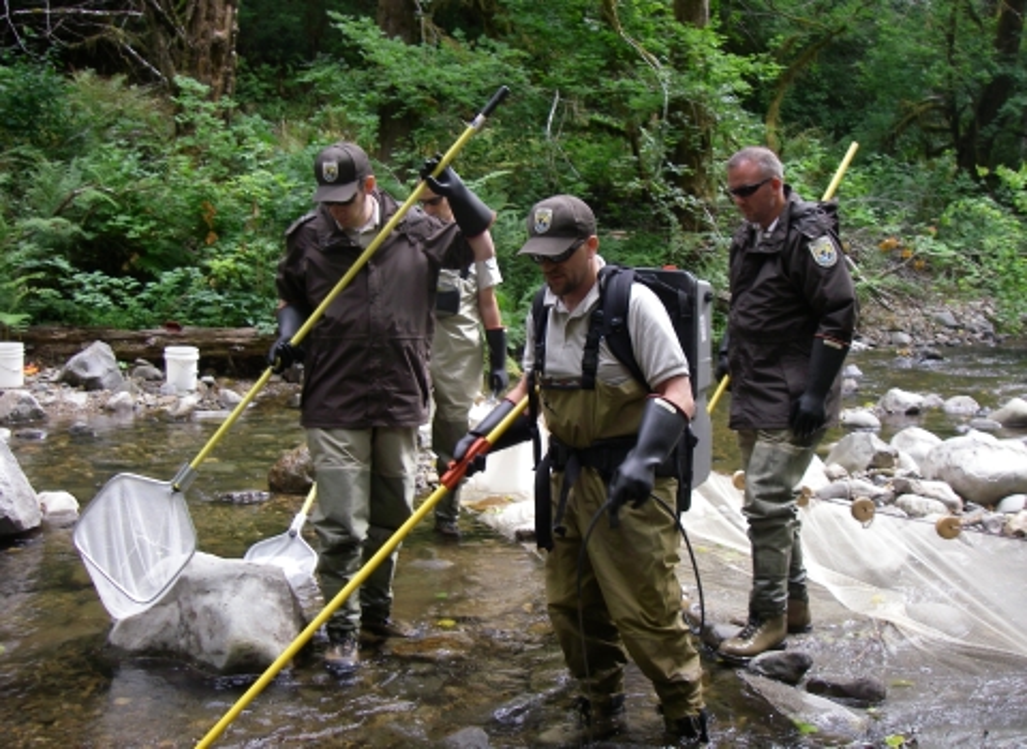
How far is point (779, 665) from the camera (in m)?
4.609
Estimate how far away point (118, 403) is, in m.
10.219
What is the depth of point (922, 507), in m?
6.676
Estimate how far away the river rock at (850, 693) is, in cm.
436.7
